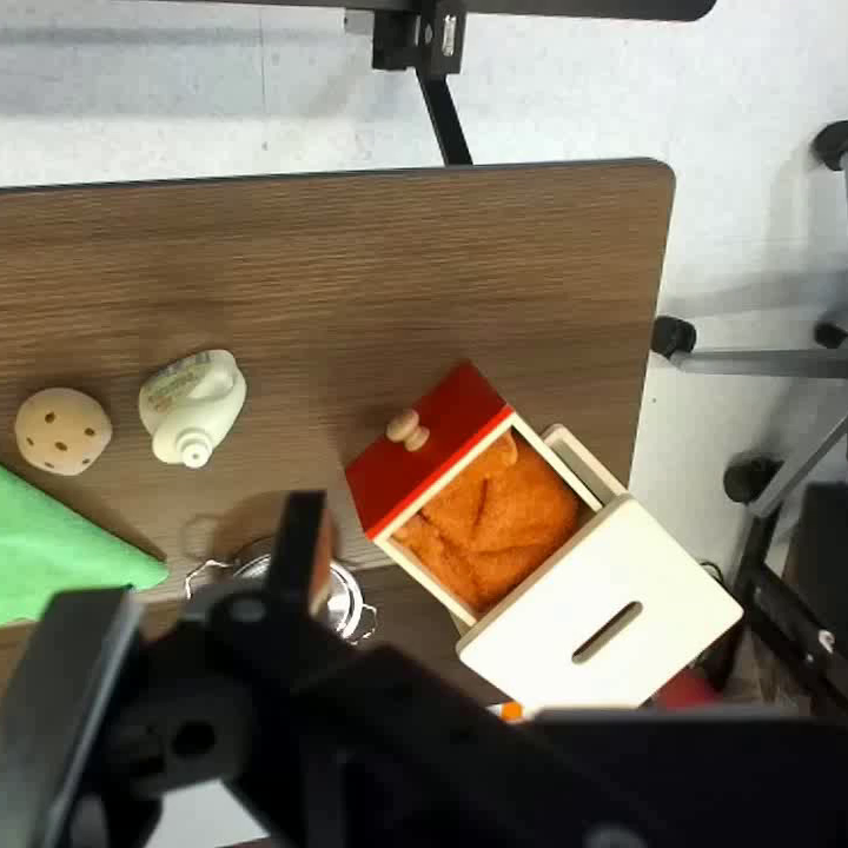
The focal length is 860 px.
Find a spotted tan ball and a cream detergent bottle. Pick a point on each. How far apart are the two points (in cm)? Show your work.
Spotted tan ball: at (65, 432), depth ≈ 48.7 cm
Cream detergent bottle: at (194, 405), depth ≈ 47.7 cm
Gap across the image ≈ 7.7 cm
Depth gap = 48.7 − 47.7 = 1.0 cm
Straight-line distance = √(gap across the image² + depth gap²) = √(7.7² + 1.0²) = 7.8 cm
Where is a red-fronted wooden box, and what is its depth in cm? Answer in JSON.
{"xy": [587, 589], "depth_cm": 52.1}
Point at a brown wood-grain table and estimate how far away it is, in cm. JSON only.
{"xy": [375, 259], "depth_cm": 52.4}
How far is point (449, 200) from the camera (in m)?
0.52
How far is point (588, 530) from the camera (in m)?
0.51
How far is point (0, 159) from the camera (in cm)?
108.8
